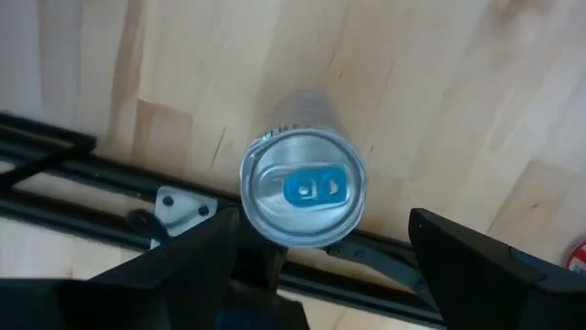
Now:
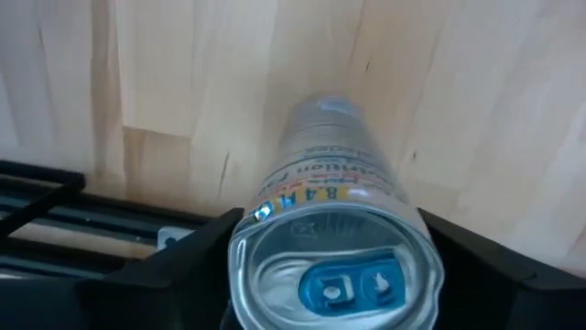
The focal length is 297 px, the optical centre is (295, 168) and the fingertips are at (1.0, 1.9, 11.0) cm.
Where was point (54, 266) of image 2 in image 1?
[54, 214]
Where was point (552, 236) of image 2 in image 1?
[472, 221]
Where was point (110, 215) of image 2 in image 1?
[116, 173]
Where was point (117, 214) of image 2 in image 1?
[122, 172]
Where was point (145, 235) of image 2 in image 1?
[145, 192]
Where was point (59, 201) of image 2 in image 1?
[73, 157]
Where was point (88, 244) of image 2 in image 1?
[87, 199]
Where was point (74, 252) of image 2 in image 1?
[73, 206]
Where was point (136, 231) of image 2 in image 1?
[138, 189]
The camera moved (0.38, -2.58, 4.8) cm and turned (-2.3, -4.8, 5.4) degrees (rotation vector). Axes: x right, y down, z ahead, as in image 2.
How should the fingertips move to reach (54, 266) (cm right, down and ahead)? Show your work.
Match in image 1: (54, 214)
Lens distortion: small
With the camera's turn undone = (54, 214) rotated by (2.3, 4.8, -5.4) degrees = (98, 219)
Parallax in y = 219 - 266 = -47 px
Pixels from centre = 219 - 168 = 51 px
Depth = (focal length * move down - pixels from centre * move ahead) / parallax = (297 * (-2.58) - 51 * 4.8) / (-47) = (-766.26 - 244.8) / (-47) = -1011.06 / (-47) = 21.5 cm
Right of the camera ≈ -17.7 cm
Down from the camera ≈ 7.2 cm
From the fingertips = (right, down, depth) - fingertips = (-17.7, 7.2, 21.5) - (1.0, 1.9, 11.0) = (-18.7, 5.3, 10.5) cm
Between the fingers? no
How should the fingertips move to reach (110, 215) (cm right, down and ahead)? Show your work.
Match in image 1: (116, 173)
Lens distortion: small
With the camera's turn undone = (116, 173) rotated by (2.3, 4.8, -5.4) degrees = (149, 176)
Parallax in x = 149 - 110 = 39 px
Pixels from centre = 149 - 295 = -146 px
Depth = (focal length * move right - pixels from centre * move ahead) / parallax = (297 * 0.38 - (-146) * 4.8) / 39 = (112.86 - (-700.8)) / 39 = 813.66 / 39 = 20.9 cm
Right of the camera ≈ -13.2 cm
Down from the camera ≈ 3.4 cm
From the fingertips = (right, down, depth) - fingertips = (-13.2, 3.4, 20.9) - (1.0, 1.9, 11.0) = (-14.2, 1.5, 9.9) cm
Between the fingers? no
